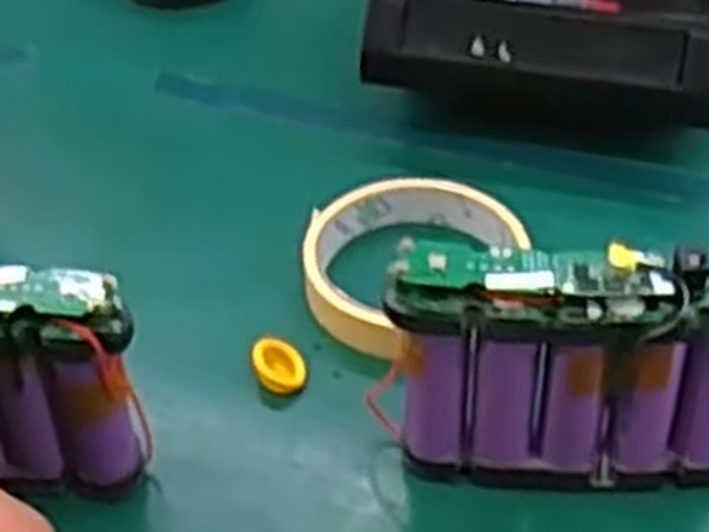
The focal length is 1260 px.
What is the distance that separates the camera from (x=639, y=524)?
42.8 centimetres

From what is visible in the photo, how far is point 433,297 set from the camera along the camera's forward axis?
0.386m

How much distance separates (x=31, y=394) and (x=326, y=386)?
11.9cm

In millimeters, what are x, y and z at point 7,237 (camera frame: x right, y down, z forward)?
(-157, -13, 560)

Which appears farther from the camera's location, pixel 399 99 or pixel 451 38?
pixel 399 99

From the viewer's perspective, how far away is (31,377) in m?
0.397

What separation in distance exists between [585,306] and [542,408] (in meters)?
0.049

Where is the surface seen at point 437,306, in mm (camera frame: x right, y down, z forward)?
(25, 12, 386)

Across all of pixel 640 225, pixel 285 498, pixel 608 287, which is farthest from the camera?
pixel 640 225

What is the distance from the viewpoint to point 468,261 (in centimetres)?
38.4

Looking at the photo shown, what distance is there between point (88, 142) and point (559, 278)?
289 millimetres

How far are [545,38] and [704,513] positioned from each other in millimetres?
215

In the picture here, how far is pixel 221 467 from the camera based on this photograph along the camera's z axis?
1.467 ft

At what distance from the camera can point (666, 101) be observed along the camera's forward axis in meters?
0.540

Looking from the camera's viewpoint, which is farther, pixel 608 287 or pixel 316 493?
pixel 316 493

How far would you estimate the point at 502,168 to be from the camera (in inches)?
22.31

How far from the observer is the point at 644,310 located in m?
0.380

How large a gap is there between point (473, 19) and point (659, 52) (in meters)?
0.079

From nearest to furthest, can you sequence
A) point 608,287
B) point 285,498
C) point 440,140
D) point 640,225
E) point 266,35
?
point 608,287 → point 285,498 → point 640,225 → point 440,140 → point 266,35

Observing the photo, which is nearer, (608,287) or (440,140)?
(608,287)

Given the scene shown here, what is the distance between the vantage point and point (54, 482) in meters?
0.433

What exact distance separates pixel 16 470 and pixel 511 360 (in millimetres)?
171

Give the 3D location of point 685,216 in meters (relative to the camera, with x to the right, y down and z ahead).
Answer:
(0.135, -0.020, 0.526)
